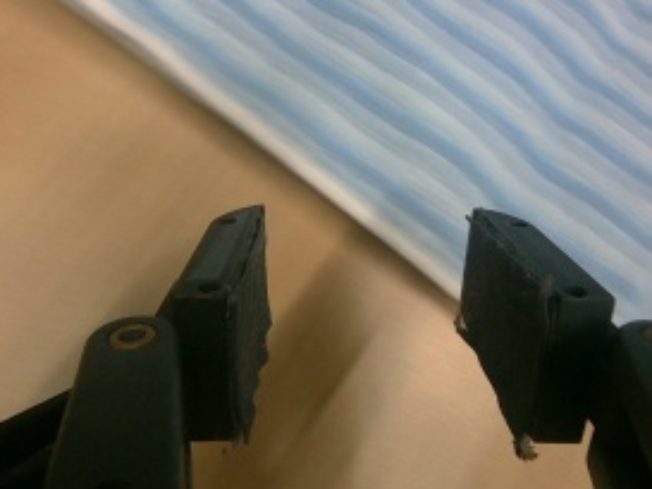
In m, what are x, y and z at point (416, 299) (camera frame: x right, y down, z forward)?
(0.026, 0.016, 0.151)

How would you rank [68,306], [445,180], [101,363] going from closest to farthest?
1. [101,363]
2. [68,306]
3. [445,180]

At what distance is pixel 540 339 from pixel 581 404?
12 millimetres

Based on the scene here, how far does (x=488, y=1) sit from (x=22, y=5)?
150 millimetres

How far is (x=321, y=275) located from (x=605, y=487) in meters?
0.092

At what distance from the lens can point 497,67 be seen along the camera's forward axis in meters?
0.172

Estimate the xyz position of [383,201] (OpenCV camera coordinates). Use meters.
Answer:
(0.017, -0.013, 0.154)

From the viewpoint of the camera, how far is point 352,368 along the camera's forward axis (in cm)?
14.4

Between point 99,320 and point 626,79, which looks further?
point 626,79

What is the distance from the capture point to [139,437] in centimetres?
5.5

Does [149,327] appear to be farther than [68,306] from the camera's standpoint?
No

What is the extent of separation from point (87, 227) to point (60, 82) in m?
0.046

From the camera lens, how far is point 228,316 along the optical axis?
7.4cm

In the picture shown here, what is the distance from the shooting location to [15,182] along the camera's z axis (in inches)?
5.59

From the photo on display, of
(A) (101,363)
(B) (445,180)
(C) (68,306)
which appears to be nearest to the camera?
(A) (101,363)

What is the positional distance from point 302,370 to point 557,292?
0.083 m

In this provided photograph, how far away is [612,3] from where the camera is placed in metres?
0.185

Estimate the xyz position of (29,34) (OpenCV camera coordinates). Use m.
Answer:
(-0.089, -0.063, 0.152)

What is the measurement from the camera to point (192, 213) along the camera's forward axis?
0.483 feet

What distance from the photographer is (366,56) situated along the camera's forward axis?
6.49 inches

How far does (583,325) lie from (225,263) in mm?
53

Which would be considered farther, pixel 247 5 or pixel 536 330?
pixel 247 5

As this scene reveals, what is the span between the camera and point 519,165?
0.165 m
